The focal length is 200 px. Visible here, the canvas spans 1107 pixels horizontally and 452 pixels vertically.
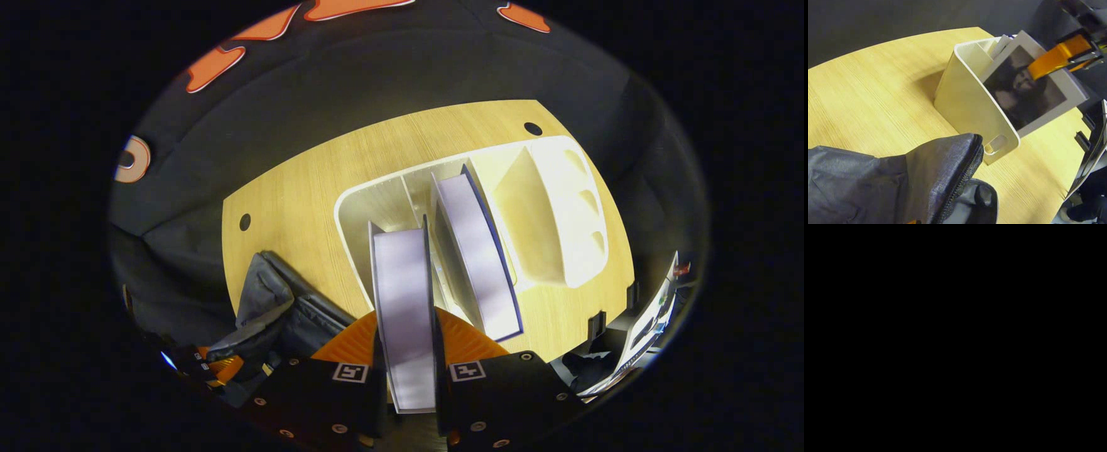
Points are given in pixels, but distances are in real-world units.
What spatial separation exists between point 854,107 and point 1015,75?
36.0 centimetres

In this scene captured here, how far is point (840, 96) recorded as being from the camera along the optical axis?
40.9 cm

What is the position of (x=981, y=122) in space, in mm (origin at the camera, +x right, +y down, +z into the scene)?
(51, 24, 401)

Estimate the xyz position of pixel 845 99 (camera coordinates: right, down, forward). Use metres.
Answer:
(-0.266, -0.046, 0.411)

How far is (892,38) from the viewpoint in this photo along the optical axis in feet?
1.94

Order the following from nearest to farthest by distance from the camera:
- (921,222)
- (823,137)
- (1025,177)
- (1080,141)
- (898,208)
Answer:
(921,222) < (898,208) < (823,137) < (1025,177) < (1080,141)

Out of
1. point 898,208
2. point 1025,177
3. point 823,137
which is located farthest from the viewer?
point 1025,177

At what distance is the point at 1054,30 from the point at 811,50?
1218mm

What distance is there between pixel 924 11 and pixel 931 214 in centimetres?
65.2

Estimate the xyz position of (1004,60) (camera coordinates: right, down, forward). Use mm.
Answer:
(96, -120, 369)

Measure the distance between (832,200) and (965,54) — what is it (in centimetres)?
42.7

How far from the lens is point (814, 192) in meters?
0.24

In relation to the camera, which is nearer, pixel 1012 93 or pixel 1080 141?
pixel 1012 93

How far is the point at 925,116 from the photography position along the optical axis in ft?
1.52

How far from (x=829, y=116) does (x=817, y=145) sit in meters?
0.09

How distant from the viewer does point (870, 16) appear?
433mm

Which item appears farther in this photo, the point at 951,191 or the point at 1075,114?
the point at 1075,114

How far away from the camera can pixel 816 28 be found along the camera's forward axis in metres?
0.33

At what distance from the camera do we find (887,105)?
442mm

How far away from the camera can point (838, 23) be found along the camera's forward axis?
1.221 ft

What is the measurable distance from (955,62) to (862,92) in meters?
0.25

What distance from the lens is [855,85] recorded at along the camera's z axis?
1.461ft
